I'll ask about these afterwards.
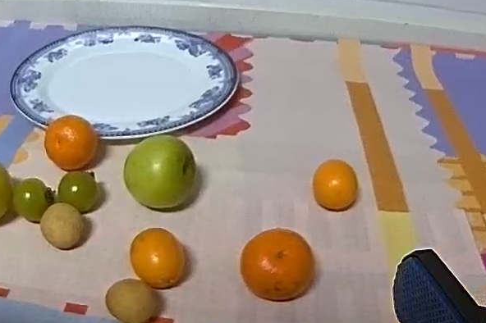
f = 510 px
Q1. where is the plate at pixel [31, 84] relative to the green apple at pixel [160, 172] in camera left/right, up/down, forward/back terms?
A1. 0.133m to the left, 0.062m up and 0.152m forward

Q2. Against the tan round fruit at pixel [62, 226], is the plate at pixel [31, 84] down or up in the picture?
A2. Up

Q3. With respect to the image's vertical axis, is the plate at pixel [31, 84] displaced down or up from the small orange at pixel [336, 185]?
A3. Up

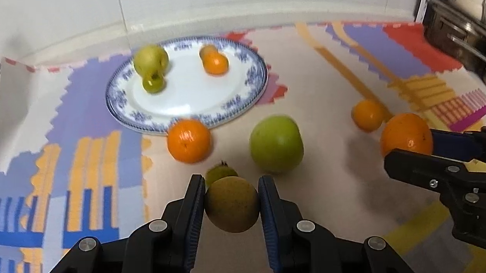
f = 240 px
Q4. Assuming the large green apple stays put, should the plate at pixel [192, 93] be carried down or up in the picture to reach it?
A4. Down

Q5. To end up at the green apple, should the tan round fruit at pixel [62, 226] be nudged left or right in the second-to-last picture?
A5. Right

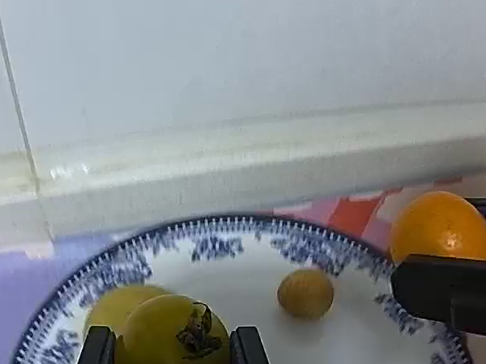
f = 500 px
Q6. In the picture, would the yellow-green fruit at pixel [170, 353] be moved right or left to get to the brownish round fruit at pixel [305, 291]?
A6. Right

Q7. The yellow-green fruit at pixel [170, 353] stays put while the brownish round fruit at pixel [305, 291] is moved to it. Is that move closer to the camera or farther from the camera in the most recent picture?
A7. Closer

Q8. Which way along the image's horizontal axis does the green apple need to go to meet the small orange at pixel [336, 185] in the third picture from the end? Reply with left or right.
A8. Right

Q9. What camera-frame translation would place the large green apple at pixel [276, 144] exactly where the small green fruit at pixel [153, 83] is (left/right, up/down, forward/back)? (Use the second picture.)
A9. 0.132m to the left, 0.065m up and 0.097m forward

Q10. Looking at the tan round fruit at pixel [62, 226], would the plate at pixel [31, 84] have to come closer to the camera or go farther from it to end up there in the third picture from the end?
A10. Closer

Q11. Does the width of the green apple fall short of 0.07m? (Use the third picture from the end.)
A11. Yes

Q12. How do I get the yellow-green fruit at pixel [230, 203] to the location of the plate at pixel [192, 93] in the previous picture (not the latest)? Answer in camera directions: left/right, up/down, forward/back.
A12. 0.049m to the left, 0.071m up and 0.194m forward

